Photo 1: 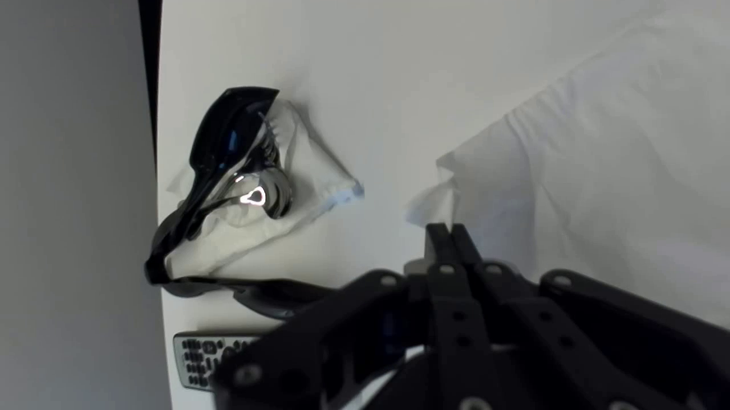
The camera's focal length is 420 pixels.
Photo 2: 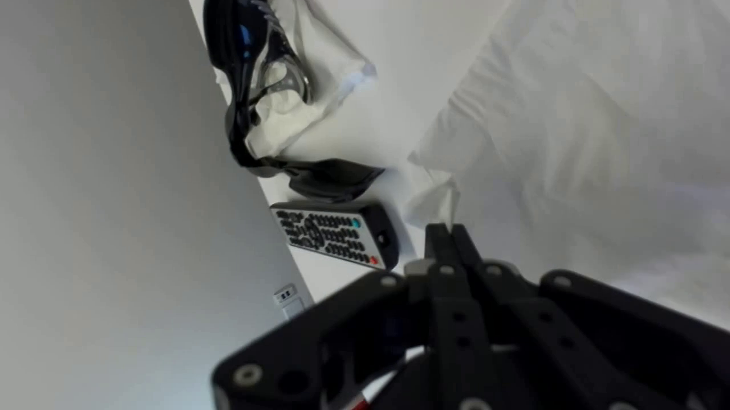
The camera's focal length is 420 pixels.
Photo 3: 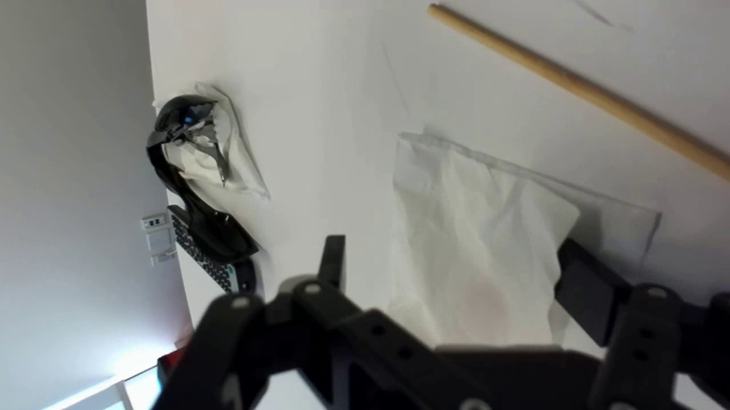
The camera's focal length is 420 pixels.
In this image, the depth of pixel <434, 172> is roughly 193 mm.
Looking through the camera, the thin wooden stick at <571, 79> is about 142 mm away.
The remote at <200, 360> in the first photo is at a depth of 375 mm.
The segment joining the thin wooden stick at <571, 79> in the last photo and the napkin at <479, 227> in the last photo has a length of 68 mm.
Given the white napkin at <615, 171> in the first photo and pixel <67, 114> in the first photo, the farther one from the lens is pixel <67, 114> in the first photo.
